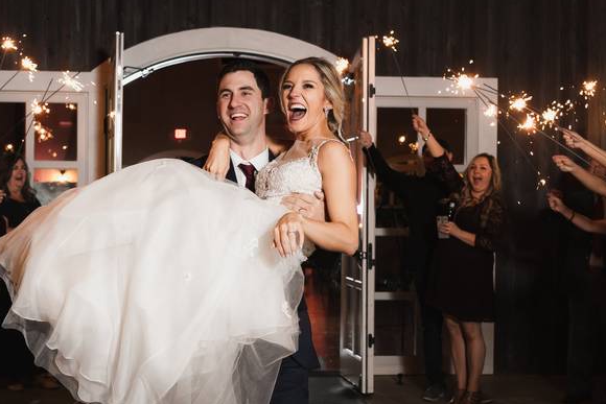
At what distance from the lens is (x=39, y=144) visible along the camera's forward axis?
7.06 meters

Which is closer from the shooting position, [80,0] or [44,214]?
[44,214]

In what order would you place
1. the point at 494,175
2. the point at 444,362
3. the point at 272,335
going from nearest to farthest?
the point at 272,335
the point at 494,175
the point at 444,362

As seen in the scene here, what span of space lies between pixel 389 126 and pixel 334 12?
3.34 feet

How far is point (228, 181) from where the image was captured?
2.80 m

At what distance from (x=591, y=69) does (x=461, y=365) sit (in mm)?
2974

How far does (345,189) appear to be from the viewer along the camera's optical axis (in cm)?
267

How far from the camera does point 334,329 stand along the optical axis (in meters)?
10.00

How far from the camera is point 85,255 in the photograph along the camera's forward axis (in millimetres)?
2516

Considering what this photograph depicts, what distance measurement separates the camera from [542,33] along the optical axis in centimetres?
763

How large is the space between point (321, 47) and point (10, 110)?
2.54 meters

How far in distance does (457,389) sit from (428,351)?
14.1 inches

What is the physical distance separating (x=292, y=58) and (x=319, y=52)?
0.74 feet

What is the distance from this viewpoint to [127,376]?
2.44m

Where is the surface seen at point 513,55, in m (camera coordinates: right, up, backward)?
(1.68, 1.18, -7.58)

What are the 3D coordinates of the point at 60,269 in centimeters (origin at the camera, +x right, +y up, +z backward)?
(-67, -19, -251)

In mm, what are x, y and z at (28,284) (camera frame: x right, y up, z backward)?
(-757, -228, -2492)

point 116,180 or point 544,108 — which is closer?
point 116,180

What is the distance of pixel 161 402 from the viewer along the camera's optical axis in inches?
97.2

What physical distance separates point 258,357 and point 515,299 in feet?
17.3

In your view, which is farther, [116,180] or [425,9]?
[425,9]

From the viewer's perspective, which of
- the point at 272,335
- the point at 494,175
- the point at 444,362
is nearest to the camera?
the point at 272,335

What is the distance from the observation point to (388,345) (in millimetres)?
8070
